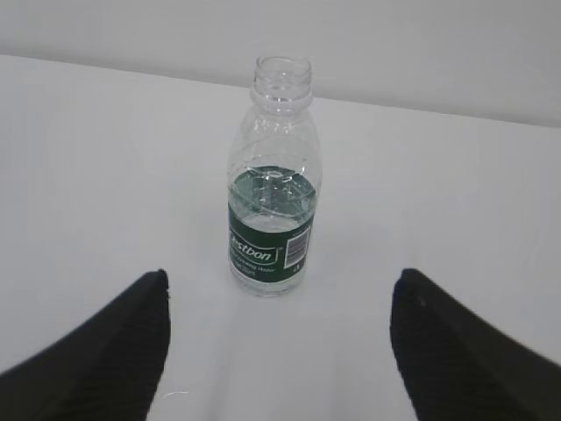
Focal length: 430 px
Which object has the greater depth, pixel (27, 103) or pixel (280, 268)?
pixel (27, 103)

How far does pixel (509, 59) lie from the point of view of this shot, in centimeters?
around 48.3 cm

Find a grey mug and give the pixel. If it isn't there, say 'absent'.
absent

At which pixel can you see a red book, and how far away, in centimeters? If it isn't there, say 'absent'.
absent

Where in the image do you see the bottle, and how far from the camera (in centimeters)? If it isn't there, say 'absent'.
(271, 245), 26.9 cm

